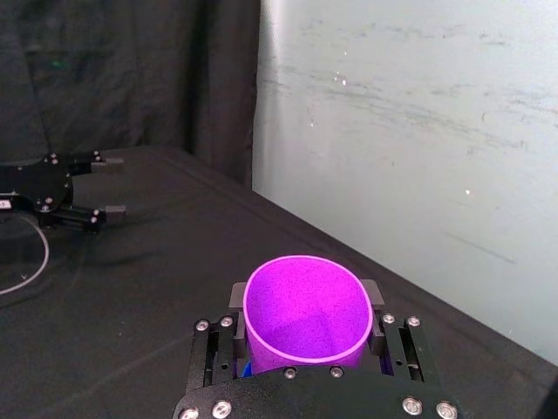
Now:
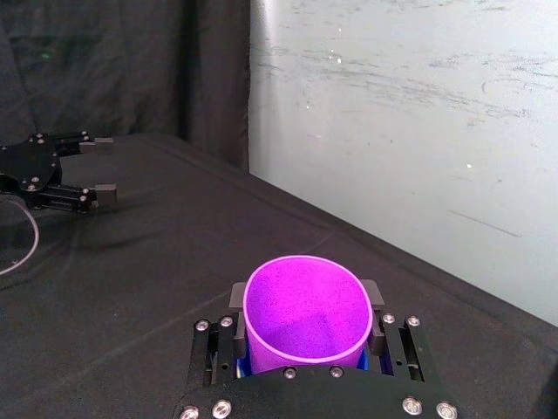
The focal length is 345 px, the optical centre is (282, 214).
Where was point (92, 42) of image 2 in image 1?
[105, 57]
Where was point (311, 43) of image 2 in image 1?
[317, 64]
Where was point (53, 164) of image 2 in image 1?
[66, 185]
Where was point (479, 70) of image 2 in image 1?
[480, 100]
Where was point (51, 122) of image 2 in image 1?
[60, 134]
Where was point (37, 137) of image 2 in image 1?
[52, 157]
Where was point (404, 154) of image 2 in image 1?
[404, 177]
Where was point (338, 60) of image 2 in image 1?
[343, 82]
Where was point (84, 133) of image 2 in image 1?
[95, 154]
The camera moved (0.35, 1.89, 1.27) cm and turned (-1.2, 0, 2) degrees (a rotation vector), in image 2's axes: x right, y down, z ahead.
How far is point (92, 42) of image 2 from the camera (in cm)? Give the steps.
Same point in image 1: (105, 57)
Lens distortion: small
Without the rotation = (105, 57) rotated by (1.2, 0, -2) degrees = (98, 55)
Parallax in y = 55 - 42 = 13 px
Pixels from centre = 55 - 214 = -159 px
Depth = (focal length * move down - pixels from centre * move ahead) / parallax = (345 * 1.89 - (-159) * 1.27) / 13 = (652.05 - (-201.93)) / 13 = 853.98 / 13 = 65.7 cm
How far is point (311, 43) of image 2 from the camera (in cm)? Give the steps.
Same point in image 1: (317, 64)
Lens distortion: small
Without the rotation = (317, 64) rotated by (1.2, 0, -2) degrees = (312, 54)
Parallax in y = 54 - 43 = 11 px
Pixels from centre = 54 - 214 = -160 px
Depth = (focal length * move down - pixels from centre * move ahead) / parallax = (345 * 1.89 - (-160) * 1.27) / 11 = (652.05 - (-203.2)) / 11 = 855.25 / 11 = 77.8 cm
